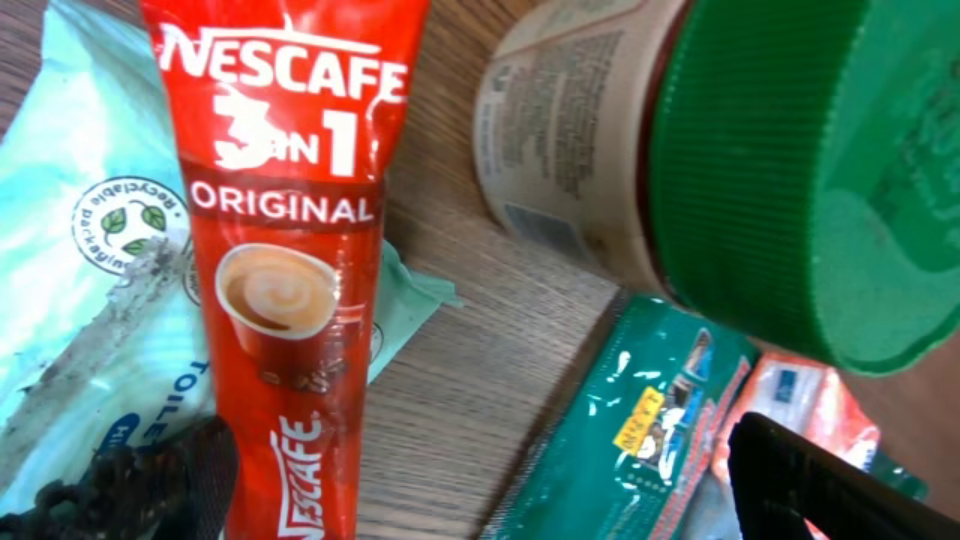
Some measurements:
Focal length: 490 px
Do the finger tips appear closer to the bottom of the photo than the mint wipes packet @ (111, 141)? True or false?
True.
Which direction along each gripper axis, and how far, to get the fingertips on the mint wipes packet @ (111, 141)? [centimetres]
In the gripper's own frame, the offset from the fingertips to the mint wipes packet @ (111, 141) is 6.5 centimetres left, 5.5 centimetres up and 1.6 centimetres forward.
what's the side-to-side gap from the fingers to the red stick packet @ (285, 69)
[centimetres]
For the red stick packet @ (285, 69): 2.5 centimetres left.
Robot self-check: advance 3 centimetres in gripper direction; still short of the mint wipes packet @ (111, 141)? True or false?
false
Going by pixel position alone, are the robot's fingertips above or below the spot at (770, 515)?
In the image, the robot's fingertips are above the spot at (770, 515).
